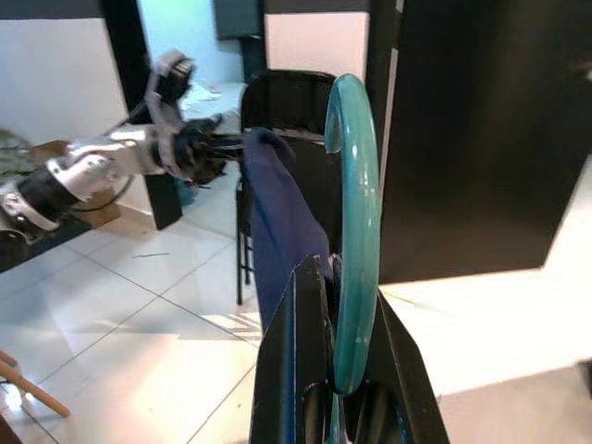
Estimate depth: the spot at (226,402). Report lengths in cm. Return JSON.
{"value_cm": 107.9}
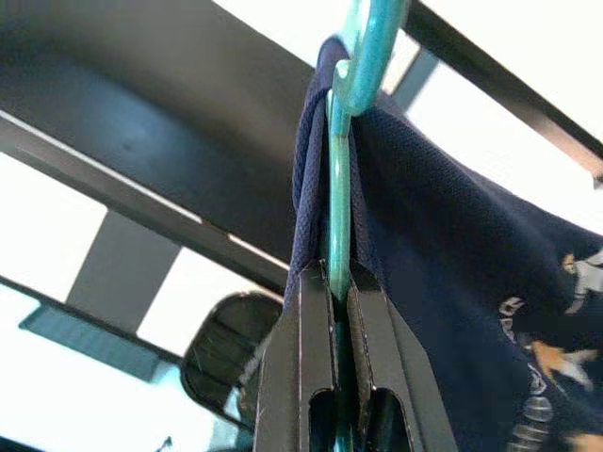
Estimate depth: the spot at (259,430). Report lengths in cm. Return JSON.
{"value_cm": 6.1}
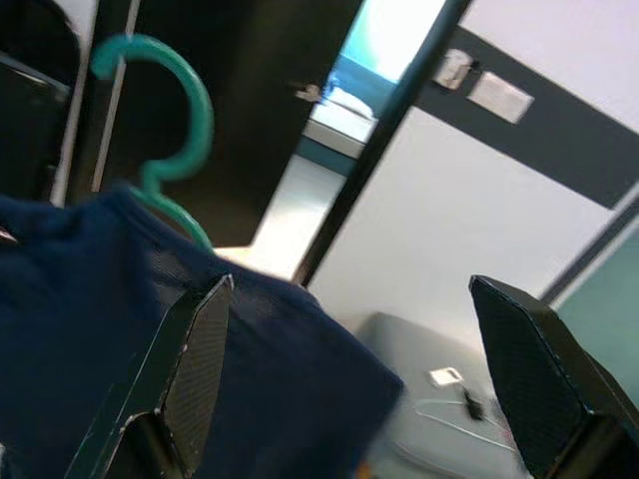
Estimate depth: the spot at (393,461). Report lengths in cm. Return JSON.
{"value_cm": 101.4}
